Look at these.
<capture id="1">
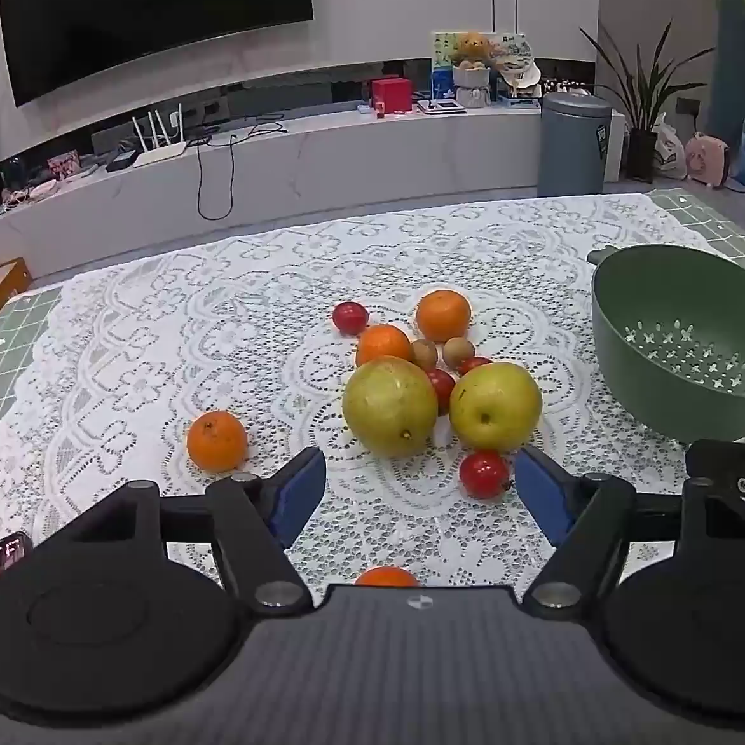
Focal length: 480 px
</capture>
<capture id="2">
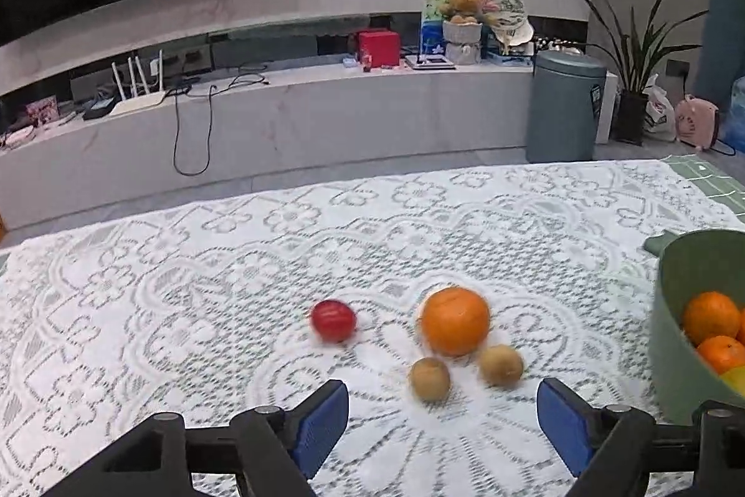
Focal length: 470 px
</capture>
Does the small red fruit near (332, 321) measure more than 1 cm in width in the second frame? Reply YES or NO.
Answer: YES
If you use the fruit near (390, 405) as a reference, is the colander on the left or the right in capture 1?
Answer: Right
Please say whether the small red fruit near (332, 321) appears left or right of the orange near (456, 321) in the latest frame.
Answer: Left
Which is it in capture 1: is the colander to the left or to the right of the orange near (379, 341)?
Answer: Right
